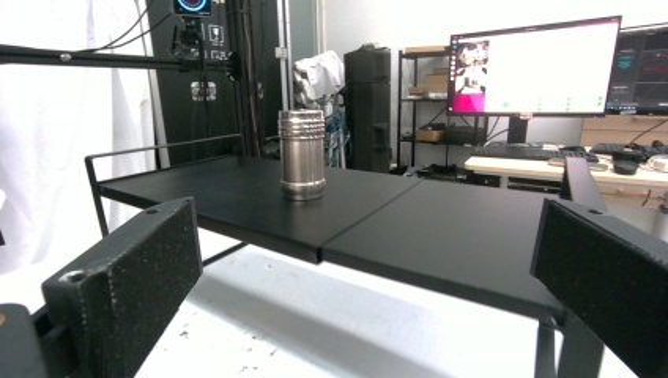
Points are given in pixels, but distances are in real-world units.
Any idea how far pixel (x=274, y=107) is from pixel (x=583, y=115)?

1.85 m.

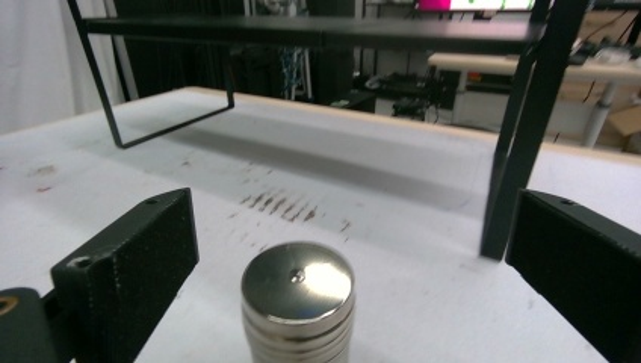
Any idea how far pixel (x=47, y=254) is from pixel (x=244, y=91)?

1.90 m.

